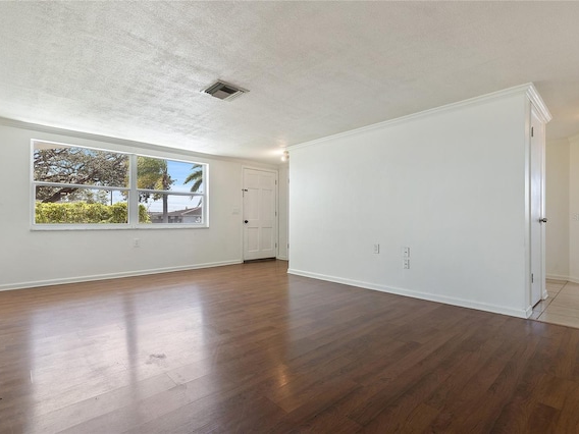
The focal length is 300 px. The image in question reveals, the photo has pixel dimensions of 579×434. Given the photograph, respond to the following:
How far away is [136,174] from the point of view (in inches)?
208

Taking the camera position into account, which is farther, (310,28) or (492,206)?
(492,206)

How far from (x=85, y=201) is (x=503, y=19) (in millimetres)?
5602

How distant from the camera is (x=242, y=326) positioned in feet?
9.13

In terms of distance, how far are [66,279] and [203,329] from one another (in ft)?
10.6

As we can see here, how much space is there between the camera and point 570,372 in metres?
2.02

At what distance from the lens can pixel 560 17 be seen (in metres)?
2.02

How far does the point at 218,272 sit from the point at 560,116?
18.5ft

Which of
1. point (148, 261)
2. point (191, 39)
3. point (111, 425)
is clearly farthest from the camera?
point (148, 261)

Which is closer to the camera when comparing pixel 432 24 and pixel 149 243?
pixel 432 24

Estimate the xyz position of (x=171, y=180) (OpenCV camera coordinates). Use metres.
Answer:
(-2.33, -0.71, 5.85)

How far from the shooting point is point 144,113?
374 cm

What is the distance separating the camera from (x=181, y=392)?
1.71m

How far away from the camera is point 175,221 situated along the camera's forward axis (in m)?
5.90

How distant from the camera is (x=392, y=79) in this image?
2.91 metres

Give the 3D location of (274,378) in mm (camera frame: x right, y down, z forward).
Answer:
(-96, 1019, 1886)

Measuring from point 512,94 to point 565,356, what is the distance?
2460 mm

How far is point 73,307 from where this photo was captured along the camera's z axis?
336 centimetres

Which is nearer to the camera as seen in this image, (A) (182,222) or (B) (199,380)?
(B) (199,380)

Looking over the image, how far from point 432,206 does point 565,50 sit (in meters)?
1.84

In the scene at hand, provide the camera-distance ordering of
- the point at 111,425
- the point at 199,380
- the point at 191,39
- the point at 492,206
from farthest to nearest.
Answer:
the point at 492,206, the point at 191,39, the point at 199,380, the point at 111,425

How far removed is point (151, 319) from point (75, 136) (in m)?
3.41

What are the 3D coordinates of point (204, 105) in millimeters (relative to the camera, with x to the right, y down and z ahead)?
(-999, -1304, 3474)
